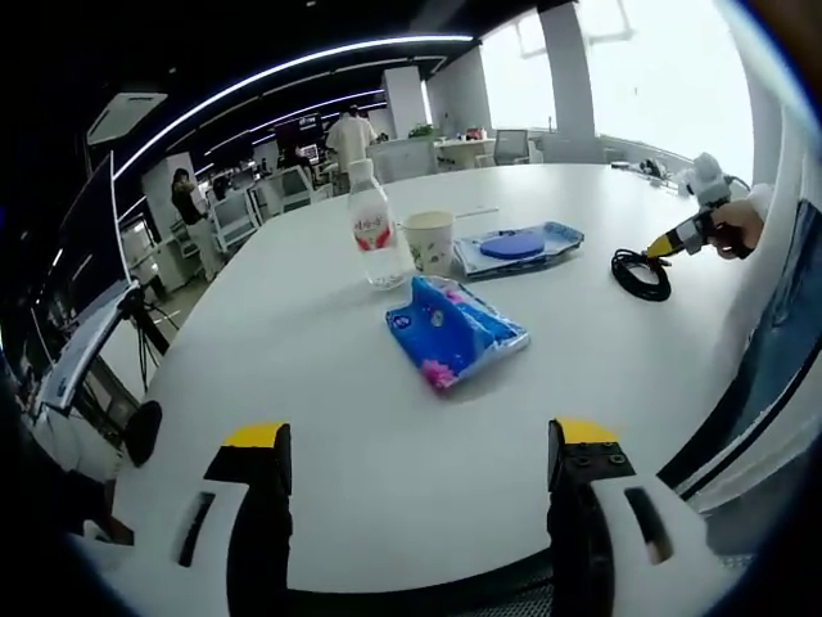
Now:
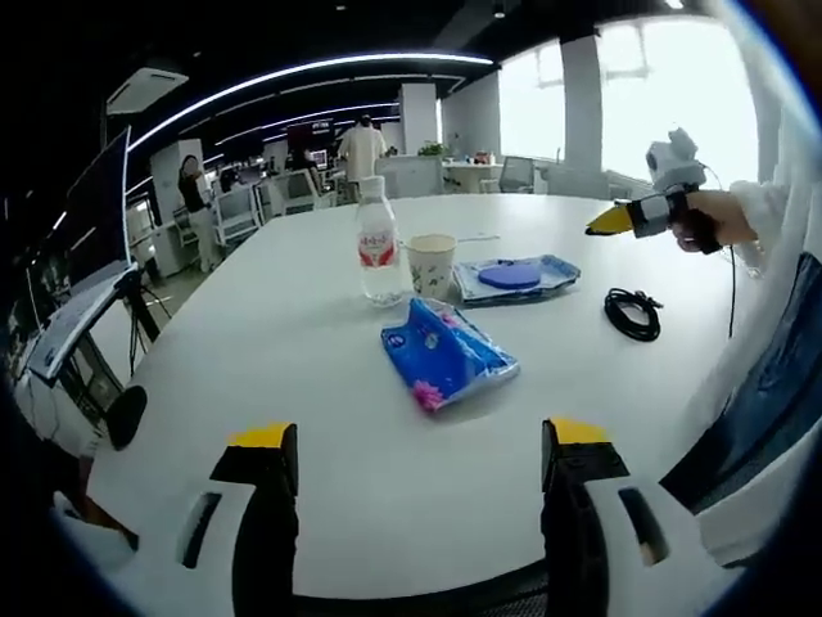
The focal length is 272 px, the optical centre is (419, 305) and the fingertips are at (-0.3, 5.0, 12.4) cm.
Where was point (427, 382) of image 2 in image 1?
[435, 361]
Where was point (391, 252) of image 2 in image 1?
[387, 234]
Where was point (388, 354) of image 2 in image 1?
[394, 336]
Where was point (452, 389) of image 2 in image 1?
[462, 366]
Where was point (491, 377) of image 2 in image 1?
[500, 349]
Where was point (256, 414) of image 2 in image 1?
[265, 414]
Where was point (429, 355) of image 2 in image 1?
[436, 333]
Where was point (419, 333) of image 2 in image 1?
[424, 312]
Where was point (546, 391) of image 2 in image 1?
[558, 359]
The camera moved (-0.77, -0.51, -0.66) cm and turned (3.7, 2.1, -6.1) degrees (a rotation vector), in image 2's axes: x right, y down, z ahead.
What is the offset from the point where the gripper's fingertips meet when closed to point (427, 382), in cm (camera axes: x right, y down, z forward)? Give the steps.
Match in image 1: (435, 361)
Lens distortion: small
Without the rotation = (435, 361) rotated by (-3.7, -2.1, 6.1) degrees = (418, 380)
Parallax in x = 418 - 427 = -9 px, too small to triangulate
Depth ~ 24.7 cm
Right of the camera = (x - centre x) * depth / focal length = (427 - 419) * 24.7 / 272 = 0.7 cm
Down from the camera = (y - centre y) * depth / focal length = (382 - 305) * 24.7 / 272 = 7.0 cm
Offset = (right, down, depth) - fingertips = (0.7, 7.0, 24.7) - (-0.3, 5.0, 12.4) = (1.0, 2.0, 12.3) cm
Between the fingers? no
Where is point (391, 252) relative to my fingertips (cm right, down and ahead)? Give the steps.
Match in image 1: (387, 234)
Lens distortion: small
Without the rotation = (387, 234) rotated by (-3.7, -2.1, 6.1) degrees = (384, 249)
Parallax in x = 384 - 391 = -7 px, too small to triangulate
Depth ~ 34.2 cm
Right of the camera ~ -3.6 cm
Down from the camera ~ -6.8 cm
Offset = (right, down, depth) - fingertips = (-3.6, -6.8, 34.2) - (-0.3, 5.0, 12.4) = (-3.3, -11.8, 21.8) cm
Between the fingers? no
